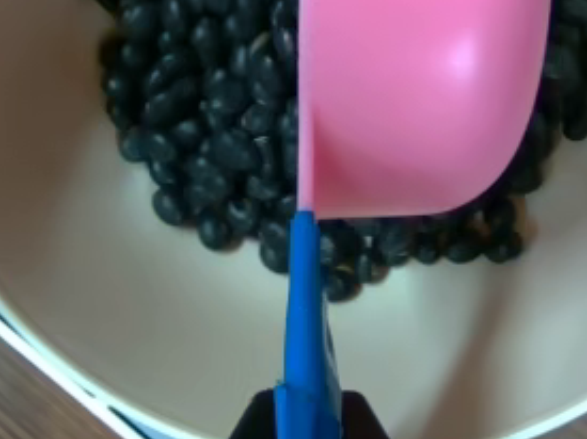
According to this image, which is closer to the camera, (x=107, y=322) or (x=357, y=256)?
(x=107, y=322)

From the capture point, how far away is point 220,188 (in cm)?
17.1

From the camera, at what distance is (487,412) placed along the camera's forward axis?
0.13 m

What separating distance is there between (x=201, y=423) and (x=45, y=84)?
8.8cm

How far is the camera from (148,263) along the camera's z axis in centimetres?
17.1

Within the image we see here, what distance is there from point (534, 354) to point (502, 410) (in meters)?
0.01

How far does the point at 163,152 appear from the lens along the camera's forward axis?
176mm

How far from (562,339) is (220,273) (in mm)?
84

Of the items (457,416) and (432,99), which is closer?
(432,99)

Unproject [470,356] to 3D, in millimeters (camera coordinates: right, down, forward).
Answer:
(38, 29, 148)

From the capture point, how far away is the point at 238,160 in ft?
0.55

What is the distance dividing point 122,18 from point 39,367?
0.427ft

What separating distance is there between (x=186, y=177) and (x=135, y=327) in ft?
0.14

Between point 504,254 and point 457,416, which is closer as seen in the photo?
point 457,416

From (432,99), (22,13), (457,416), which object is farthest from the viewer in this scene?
(22,13)

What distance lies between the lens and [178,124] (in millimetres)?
174

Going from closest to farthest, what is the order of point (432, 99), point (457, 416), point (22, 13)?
1. point (432, 99)
2. point (457, 416)
3. point (22, 13)

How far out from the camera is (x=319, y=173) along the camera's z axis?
10.3 cm

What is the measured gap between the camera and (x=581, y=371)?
0.414ft

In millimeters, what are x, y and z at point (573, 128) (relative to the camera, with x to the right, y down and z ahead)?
(67, -22, 163)

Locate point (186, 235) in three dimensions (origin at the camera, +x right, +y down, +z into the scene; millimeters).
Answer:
(-28, 4, 184)

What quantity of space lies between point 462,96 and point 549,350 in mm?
67

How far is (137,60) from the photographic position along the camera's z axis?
0.17 m
